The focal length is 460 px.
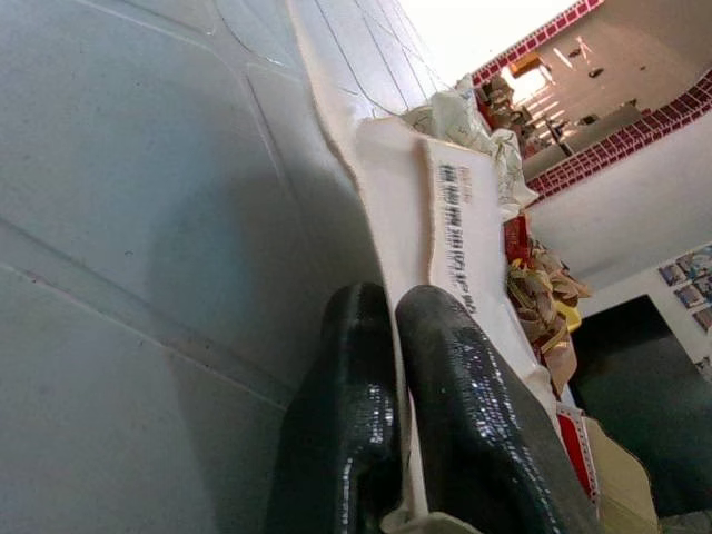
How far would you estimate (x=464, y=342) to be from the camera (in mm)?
70

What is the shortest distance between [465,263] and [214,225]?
94mm

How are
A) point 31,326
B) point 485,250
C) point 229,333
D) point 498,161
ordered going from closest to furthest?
1. point 31,326
2. point 229,333
3. point 485,250
4. point 498,161

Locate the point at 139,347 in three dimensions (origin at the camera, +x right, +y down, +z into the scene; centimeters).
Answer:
(-3.5, 1.3, 7.3)

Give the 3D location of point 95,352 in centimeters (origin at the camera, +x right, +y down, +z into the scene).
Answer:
(-4.0, 1.3, 6.8)

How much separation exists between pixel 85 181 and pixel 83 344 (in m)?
0.029

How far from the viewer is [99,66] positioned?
0.301 ft

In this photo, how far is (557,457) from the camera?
0.063 m

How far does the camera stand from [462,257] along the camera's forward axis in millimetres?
159

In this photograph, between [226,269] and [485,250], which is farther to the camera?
[485,250]

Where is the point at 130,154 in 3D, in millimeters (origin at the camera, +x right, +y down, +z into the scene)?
(-45, -23, 89)

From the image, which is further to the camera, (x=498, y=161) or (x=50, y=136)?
(x=498, y=161)

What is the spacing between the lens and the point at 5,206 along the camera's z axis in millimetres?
66

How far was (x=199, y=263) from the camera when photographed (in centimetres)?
9.0

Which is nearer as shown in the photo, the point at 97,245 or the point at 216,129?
the point at 97,245

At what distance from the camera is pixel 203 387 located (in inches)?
3.06

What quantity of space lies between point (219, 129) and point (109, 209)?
0.151ft

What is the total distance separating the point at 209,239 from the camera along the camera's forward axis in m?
0.095

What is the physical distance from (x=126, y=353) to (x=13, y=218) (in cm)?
2.5

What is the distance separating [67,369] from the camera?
0.064 metres

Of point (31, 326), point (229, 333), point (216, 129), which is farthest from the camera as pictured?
point (216, 129)

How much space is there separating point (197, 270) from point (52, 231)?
25mm
